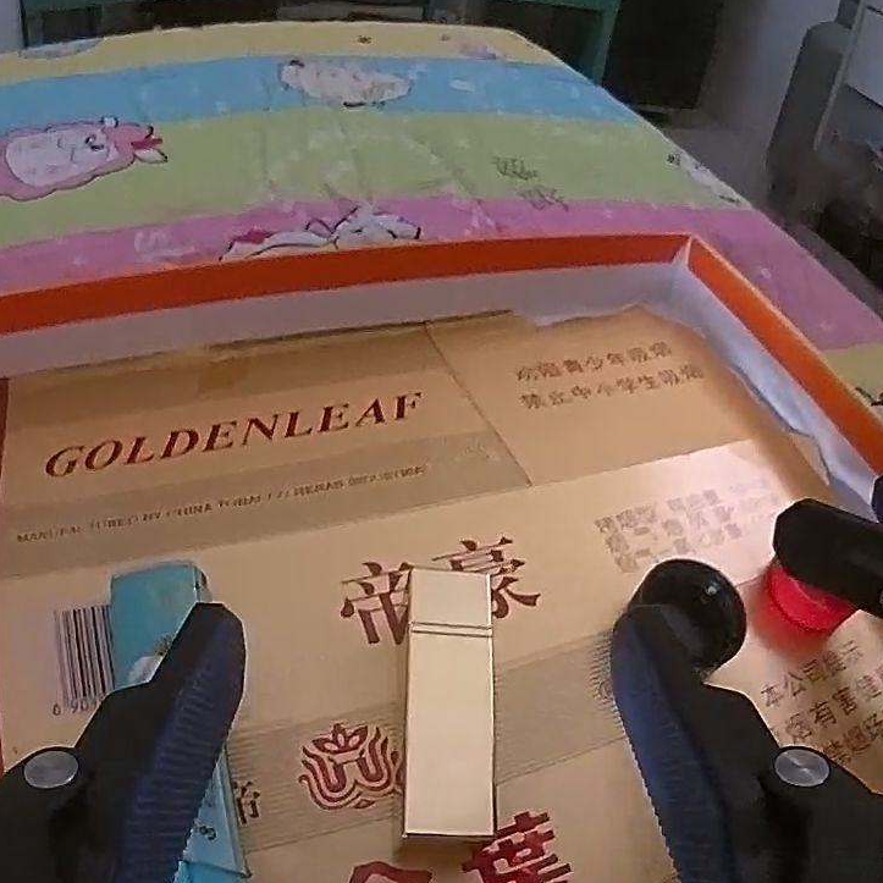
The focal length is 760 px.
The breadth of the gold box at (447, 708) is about 1.8 centimeters.
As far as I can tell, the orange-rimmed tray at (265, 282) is 23.7 centimeters from the camera.
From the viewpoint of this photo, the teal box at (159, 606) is 15.4 centimeters away.
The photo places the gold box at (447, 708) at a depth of 14.3 centimeters.
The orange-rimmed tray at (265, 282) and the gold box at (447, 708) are 15.0 centimeters apart.
